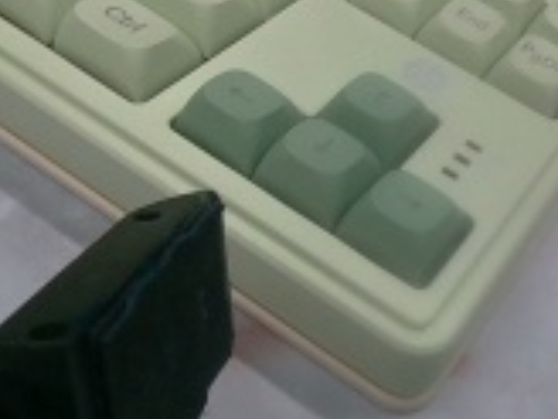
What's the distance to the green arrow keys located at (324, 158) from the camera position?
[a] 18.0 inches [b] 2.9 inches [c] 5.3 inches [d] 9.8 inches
c
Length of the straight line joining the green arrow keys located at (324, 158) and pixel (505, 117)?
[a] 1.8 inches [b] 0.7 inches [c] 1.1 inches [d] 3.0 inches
a
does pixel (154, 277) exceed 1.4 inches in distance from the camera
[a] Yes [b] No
a
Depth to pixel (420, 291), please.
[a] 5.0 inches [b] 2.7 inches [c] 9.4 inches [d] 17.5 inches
a
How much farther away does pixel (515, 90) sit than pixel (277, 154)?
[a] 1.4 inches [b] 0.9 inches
b
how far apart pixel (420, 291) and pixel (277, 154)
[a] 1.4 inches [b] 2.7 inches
a
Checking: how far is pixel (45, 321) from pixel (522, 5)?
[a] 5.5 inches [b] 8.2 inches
a
